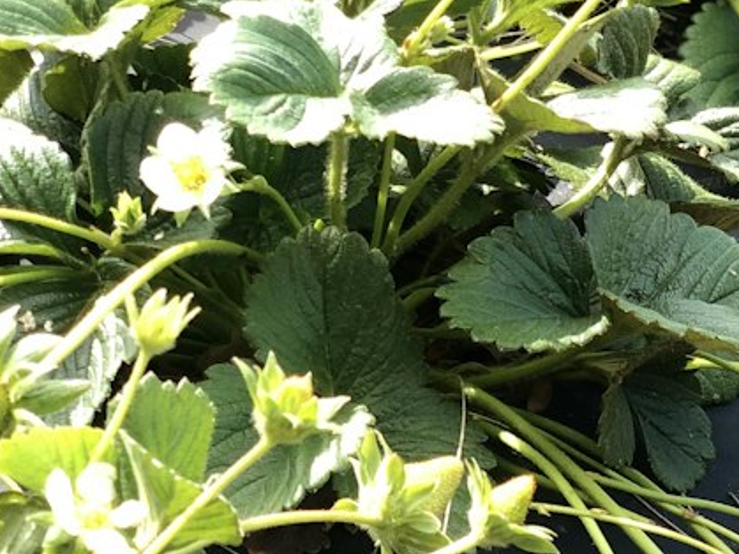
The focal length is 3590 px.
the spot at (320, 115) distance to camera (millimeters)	699
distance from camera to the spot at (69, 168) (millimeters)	735
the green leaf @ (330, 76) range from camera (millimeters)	709
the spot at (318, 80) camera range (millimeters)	708
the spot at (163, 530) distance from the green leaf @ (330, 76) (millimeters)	118
